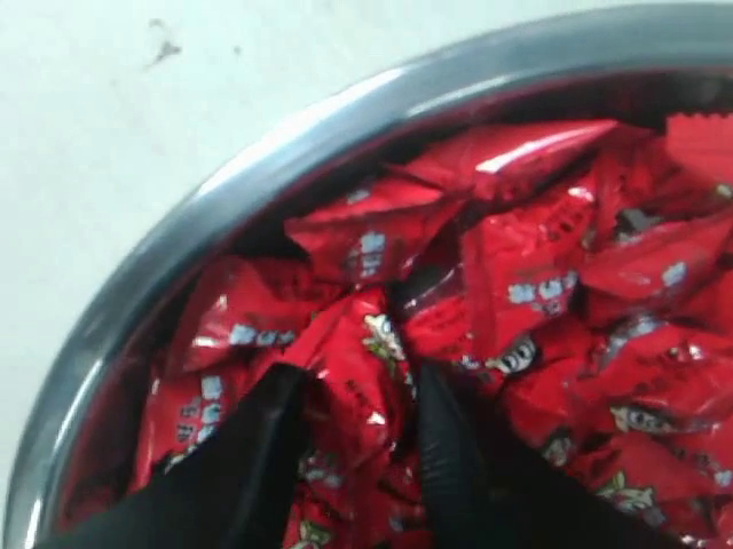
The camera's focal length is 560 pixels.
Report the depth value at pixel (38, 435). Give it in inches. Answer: Approximately 3.8 inches.
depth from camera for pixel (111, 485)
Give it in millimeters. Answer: Maybe 118 millimeters.
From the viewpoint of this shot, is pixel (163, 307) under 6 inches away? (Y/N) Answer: Y
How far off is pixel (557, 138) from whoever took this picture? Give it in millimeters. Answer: I'd estimate 96 millimeters.
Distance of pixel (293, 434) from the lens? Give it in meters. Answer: It's about 0.105 meters away.
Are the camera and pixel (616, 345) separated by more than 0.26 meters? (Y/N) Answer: N
